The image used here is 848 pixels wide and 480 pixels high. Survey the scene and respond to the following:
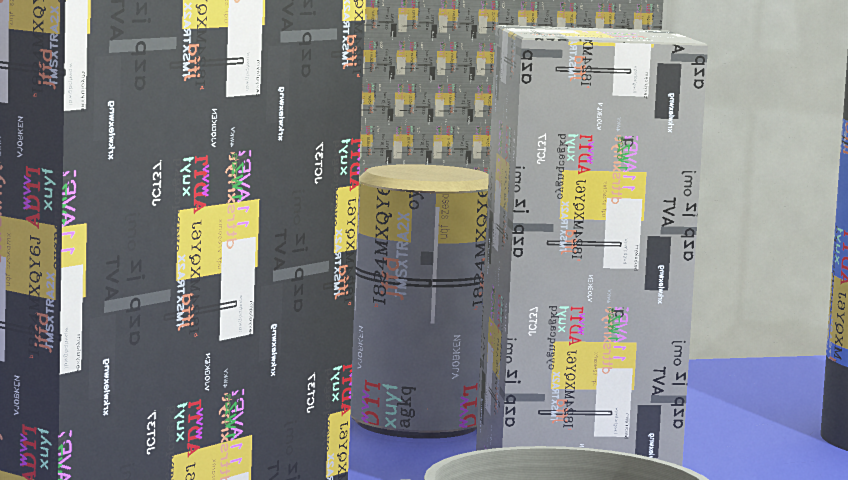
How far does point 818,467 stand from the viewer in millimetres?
1066

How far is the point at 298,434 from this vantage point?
0.962 m

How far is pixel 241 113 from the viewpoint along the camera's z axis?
0.906 m

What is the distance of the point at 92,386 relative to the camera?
0.859 metres

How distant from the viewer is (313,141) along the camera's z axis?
0.945 meters

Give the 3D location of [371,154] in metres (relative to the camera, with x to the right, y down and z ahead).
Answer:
(-0.092, -0.150, 4.072)

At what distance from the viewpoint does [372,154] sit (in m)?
4.072

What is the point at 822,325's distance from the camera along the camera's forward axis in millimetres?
4189

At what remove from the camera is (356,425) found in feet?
3.638

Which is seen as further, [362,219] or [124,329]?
[362,219]

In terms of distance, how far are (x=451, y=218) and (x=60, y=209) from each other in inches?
10.84

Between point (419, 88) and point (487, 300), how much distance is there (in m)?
3.083

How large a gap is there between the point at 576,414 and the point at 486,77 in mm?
3171

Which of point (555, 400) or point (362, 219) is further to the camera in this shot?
point (362, 219)

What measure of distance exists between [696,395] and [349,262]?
0.966 ft

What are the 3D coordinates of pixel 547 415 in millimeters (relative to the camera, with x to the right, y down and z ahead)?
(51, 73, 962)

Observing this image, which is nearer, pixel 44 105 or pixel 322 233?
pixel 44 105
